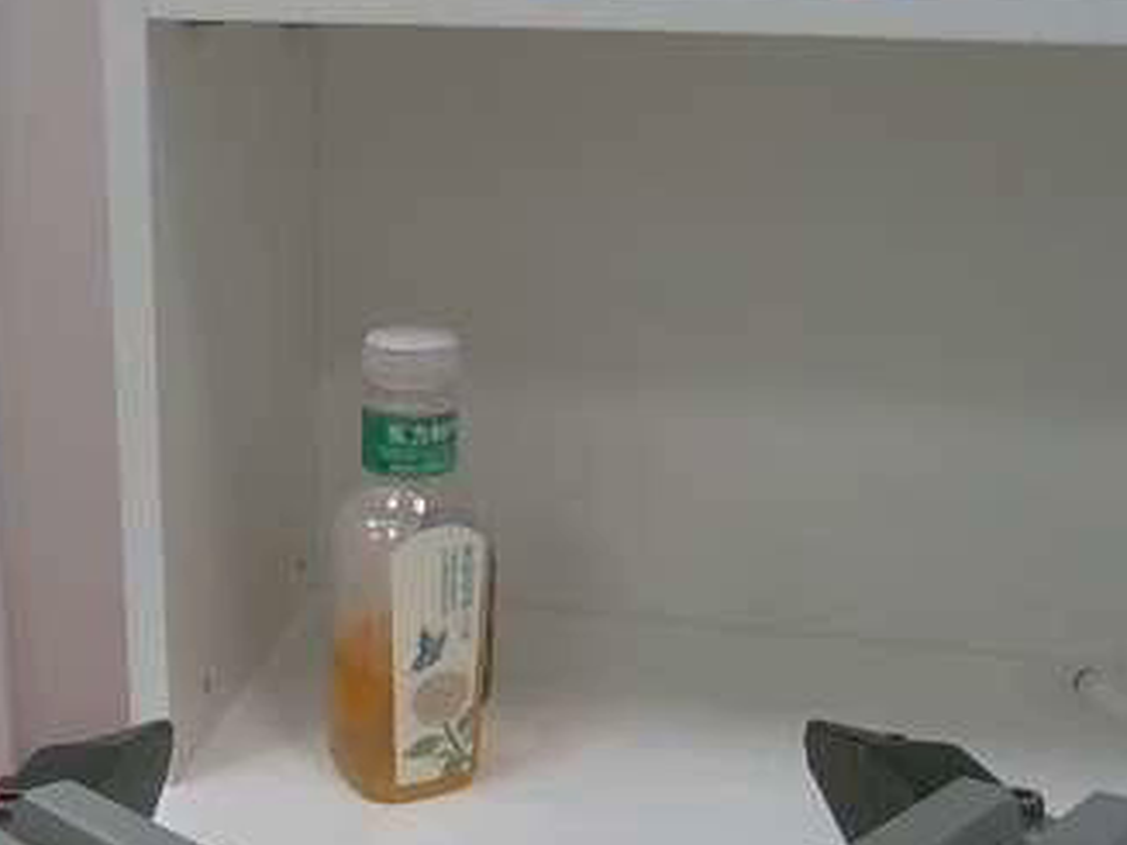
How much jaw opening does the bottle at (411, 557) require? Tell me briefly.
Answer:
I'd put it at 2.7 in.
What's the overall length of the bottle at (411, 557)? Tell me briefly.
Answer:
I make the bottle at (411, 557) about 8.1 in.
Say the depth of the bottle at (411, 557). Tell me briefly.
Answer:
22.1 in or so.
